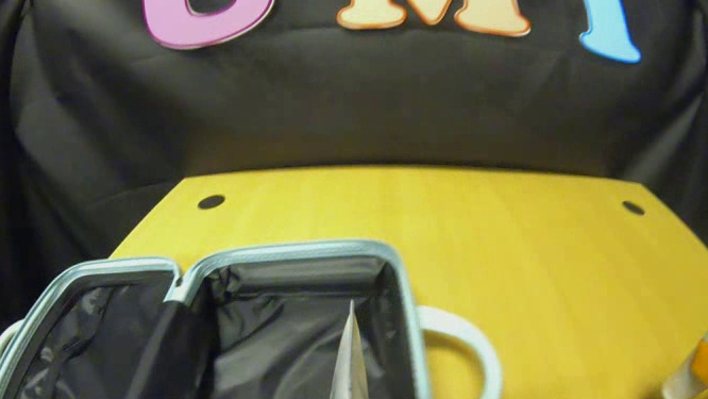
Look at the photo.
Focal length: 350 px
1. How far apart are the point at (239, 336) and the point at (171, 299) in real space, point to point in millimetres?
approx. 85 millimeters
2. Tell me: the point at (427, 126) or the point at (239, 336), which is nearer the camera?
the point at (239, 336)
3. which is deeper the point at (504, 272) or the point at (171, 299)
the point at (504, 272)
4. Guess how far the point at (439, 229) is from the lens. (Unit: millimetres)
approx. 503 millimeters
